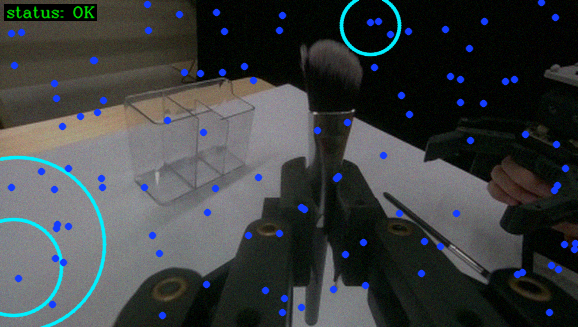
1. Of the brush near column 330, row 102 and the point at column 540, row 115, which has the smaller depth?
The brush near column 330, row 102
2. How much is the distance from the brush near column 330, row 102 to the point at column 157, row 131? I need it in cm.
22.7 cm
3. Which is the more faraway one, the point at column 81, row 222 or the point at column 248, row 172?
The point at column 248, row 172
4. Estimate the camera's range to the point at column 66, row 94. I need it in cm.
148.5 cm
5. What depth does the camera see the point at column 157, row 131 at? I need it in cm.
26.1 cm
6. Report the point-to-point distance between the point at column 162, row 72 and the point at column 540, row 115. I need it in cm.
206.0 cm
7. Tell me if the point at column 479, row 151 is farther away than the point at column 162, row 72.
No
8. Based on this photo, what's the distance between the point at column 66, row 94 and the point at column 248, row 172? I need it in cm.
158.1 cm
